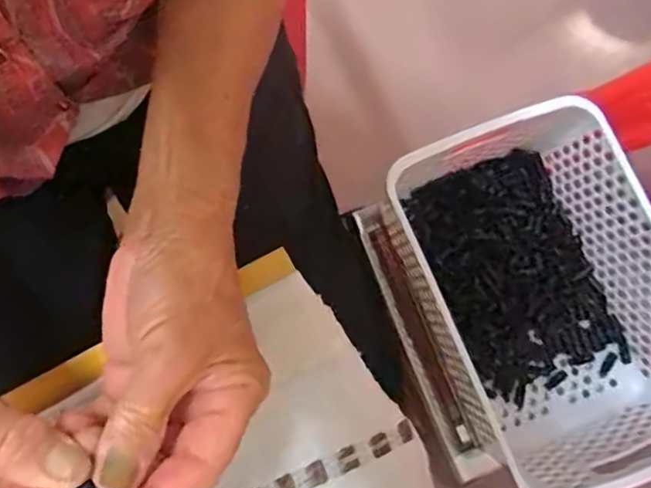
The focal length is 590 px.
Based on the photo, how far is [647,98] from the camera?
0.580 meters

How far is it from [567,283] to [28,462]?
551 millimetres

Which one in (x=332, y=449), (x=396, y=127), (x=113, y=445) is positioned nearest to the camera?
(x=113, y=445)

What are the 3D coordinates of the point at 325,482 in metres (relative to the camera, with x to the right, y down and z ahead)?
(-0.003, 0.123, 0.323)

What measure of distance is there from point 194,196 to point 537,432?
49.4cm

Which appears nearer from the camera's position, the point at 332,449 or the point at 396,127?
the point at 332,449

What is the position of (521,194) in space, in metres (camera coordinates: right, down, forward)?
(0.195, -0.054, 0.649)

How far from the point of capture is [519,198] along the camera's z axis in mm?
647

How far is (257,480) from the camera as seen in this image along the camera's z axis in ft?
1.056

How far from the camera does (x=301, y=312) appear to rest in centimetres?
33.5

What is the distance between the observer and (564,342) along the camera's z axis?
2.122 ft

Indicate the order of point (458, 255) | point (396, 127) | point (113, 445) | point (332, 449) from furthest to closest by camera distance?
point (396, 127) → point (458, 255) → point (332, 449) → point (113, 445)

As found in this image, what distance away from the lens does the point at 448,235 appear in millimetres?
623

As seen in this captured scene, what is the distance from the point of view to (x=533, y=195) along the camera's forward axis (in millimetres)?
651

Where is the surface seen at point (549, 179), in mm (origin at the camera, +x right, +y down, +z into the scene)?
(224, -69, 655)

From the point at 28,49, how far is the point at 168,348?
0.172 metres

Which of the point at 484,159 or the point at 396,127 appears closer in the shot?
the point at 484,159

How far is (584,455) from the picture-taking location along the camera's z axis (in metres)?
0.585

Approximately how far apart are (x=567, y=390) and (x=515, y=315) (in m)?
0.094

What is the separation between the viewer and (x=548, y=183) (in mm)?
657

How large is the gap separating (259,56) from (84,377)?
203 mm

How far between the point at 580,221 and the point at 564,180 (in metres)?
0.044
